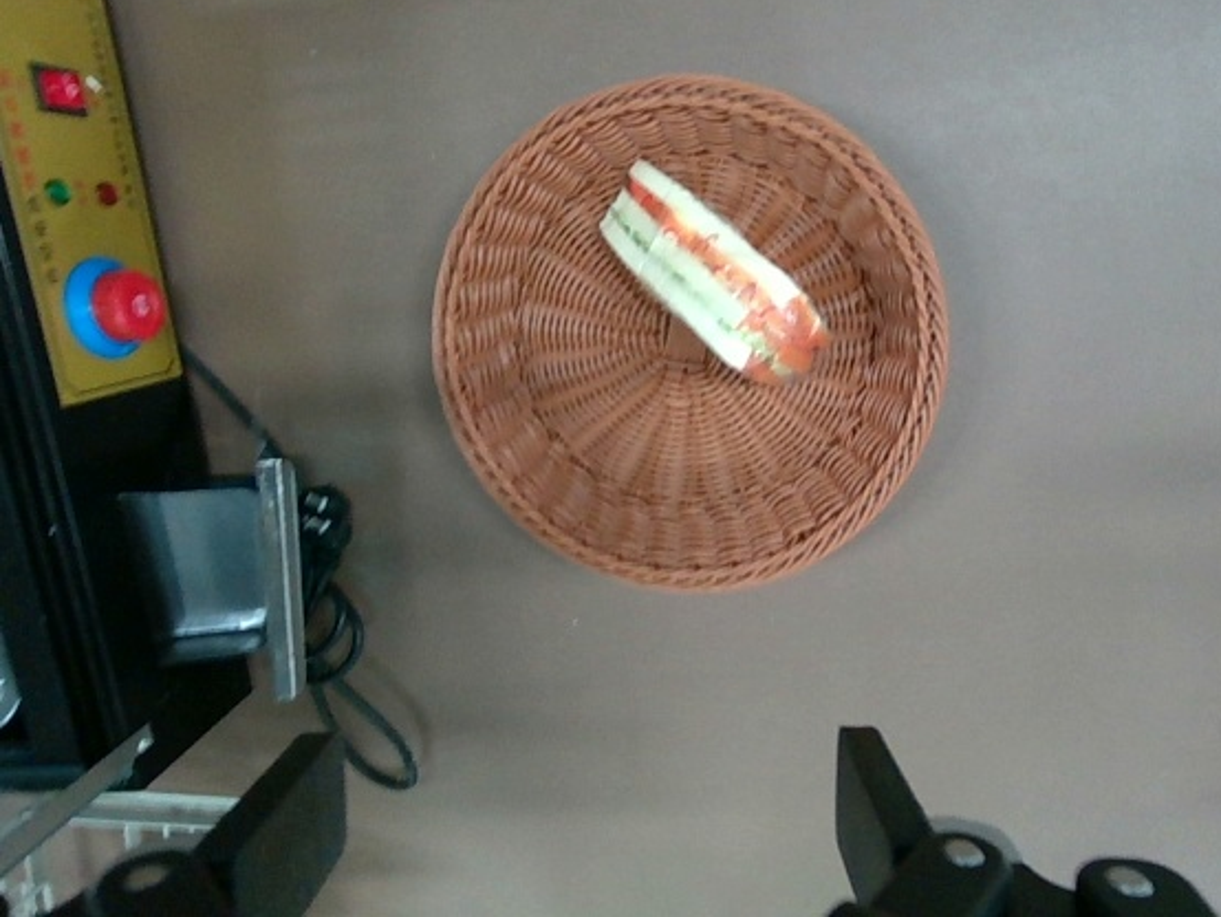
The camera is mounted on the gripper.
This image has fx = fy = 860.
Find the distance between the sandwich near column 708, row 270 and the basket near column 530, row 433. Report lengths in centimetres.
~17.8cm
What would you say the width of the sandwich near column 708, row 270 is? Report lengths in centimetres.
Around 5.1cm across.
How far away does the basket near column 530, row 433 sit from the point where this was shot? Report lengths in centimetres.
I'd say 53.4cm.
